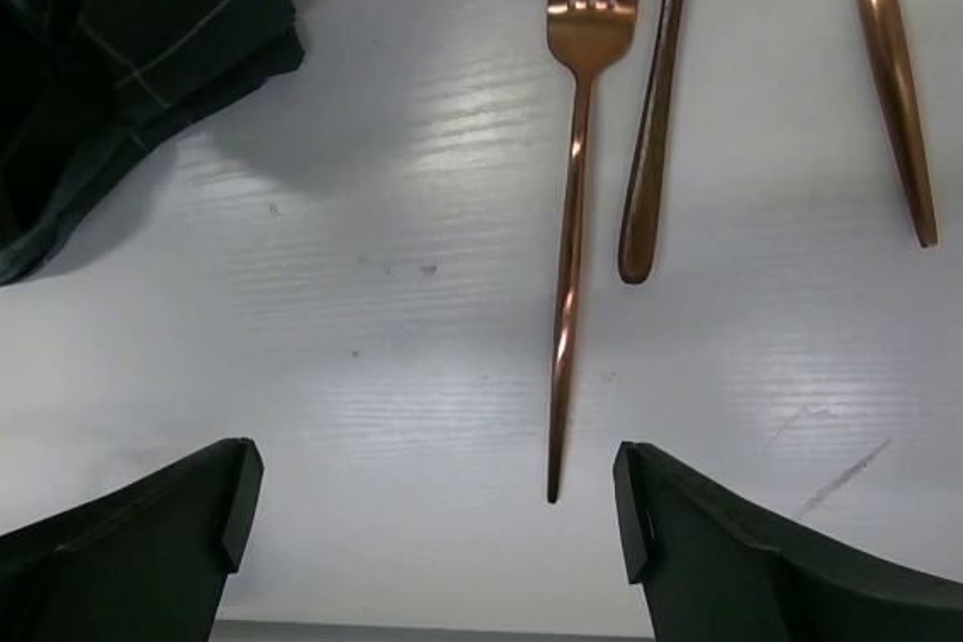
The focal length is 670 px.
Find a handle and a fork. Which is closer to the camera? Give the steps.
Handle: at (568, 303), depth ~ 23.3 cm
Fork: at (590, 0), depth ~ 19.9 cm
Comparison: 19.9 < 23.3
Closer: fork
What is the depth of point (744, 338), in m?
0.23
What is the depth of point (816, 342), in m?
0.22
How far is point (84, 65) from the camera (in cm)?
20.0
